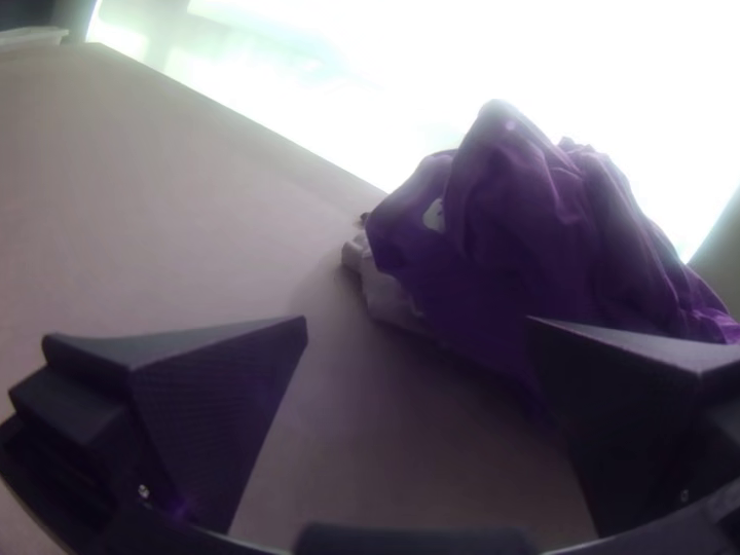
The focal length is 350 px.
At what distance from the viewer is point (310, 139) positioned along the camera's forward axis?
65.9cm

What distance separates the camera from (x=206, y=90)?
2.194ft

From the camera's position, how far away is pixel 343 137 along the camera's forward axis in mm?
642

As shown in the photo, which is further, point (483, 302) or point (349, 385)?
point (349, 385)

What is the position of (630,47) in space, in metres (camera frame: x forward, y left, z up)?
(0.407, -0.466, 0.412)

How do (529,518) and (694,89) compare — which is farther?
(694,89)

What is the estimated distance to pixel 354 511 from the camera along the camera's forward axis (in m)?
0.164

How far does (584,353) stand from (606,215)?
154mm

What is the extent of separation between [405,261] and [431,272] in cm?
2.2

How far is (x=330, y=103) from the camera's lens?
61.9 centimetres

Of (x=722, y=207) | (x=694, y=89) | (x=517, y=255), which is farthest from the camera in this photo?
(x=722, y=207)

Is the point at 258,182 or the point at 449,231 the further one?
the point at 258,182

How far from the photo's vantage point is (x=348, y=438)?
20.2cm

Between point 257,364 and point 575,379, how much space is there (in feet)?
0.251

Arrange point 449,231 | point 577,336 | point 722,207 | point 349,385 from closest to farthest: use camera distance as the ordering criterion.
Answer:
point 577,336 → point 449,231 → point 349,385 → point 722,207

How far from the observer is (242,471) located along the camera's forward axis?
0.075 metres

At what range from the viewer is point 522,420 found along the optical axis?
268mm

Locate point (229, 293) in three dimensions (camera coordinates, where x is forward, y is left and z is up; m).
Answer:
(0.252, 0.106, -0.014)

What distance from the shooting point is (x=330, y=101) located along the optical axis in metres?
0.617

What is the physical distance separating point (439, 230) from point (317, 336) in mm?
118

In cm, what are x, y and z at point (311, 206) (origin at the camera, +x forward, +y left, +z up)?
(41.1, 7.0, 8.3)

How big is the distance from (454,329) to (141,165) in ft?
1.155

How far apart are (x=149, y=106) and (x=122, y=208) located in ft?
0.944
